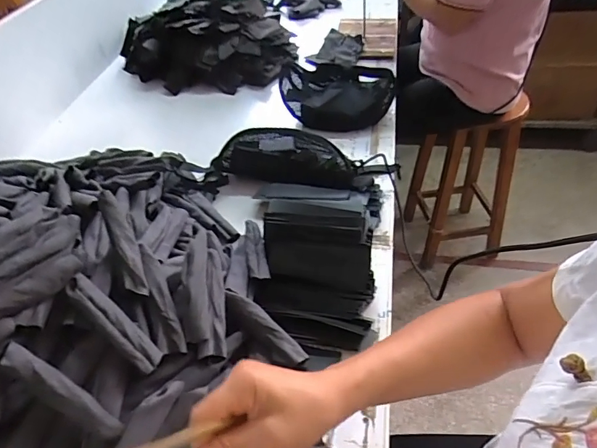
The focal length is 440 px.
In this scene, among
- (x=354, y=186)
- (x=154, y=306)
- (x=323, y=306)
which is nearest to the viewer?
(x=154, y=306)

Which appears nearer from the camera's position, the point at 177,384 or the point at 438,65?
the point at 177,384

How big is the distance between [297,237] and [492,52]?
31.17 inches

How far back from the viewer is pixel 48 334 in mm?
490

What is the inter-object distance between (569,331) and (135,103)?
123.4cm

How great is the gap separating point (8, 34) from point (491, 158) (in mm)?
1984

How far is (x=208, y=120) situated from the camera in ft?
4.277

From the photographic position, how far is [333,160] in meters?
0.868

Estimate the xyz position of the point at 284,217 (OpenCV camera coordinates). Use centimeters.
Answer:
(-2.3, -1.0, 70.2)

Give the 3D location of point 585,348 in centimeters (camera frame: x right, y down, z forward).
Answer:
(19.5, 8.5, 30.1)

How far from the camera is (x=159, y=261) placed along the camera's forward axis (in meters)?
0.619

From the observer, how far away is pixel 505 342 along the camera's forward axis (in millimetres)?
422

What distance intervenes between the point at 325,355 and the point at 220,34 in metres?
0.931

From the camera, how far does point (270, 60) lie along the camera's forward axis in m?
1.250

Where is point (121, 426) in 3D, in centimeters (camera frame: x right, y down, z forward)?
(-19.7, 22.6, 48.8)

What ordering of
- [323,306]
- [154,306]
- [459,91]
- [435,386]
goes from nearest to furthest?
[435,386] < [154,306] < [323,306] < [459,91]

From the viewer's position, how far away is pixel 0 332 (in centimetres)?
46.2

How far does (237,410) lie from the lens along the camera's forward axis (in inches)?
12.70

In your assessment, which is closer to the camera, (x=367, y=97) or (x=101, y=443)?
(x=101, y=443)

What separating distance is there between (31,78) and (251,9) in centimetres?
65.1

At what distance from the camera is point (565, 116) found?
194.1 centimetres

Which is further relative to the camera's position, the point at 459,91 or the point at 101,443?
the point at 459,91

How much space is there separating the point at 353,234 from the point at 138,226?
1.079 feet
